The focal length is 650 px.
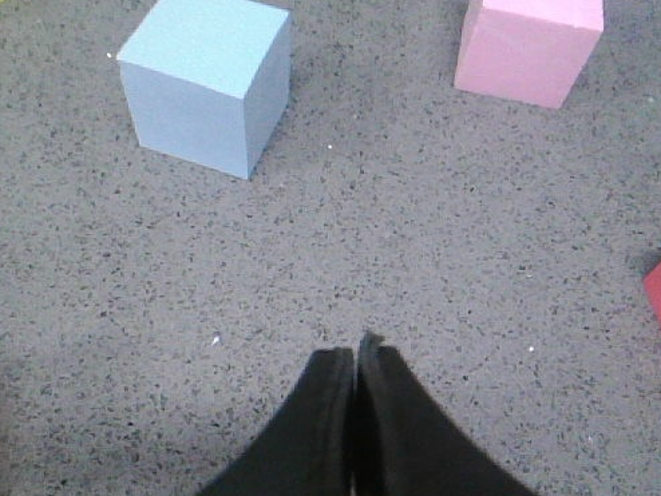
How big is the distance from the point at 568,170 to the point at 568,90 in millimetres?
46

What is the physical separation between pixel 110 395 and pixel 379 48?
24.4 centimetres

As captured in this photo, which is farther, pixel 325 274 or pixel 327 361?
pixel 325 274

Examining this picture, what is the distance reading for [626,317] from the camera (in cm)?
31.0

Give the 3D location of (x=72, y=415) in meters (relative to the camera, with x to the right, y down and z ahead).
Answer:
(-0.103, 0.067, 0.270)

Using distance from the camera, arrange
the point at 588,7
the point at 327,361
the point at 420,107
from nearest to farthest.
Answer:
the point at 327,361 < the point at 588,7 < the point at 420,107

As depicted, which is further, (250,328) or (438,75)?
(438,75)

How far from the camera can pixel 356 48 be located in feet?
1.273

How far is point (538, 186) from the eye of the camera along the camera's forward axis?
34.6cm

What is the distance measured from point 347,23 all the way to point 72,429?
0.271 metres

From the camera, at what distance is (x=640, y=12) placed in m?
0.423

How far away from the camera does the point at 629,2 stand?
0.428 m

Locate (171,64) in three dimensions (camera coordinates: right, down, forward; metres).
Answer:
(-0.069, -0.080, 0.290)

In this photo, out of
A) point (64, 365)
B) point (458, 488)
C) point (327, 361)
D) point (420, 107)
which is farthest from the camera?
point (420, 107)

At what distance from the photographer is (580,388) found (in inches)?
11.43

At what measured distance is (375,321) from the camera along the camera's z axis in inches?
11.82

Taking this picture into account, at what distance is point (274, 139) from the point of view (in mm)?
349

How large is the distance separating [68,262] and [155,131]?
0.075m

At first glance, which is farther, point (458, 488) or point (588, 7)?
point (588, 7)

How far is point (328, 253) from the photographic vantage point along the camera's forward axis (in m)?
0.317

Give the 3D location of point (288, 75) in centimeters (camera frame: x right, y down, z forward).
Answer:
(-2.2, -9.0, 34.4)

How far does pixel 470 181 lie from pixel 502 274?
2.22 inches
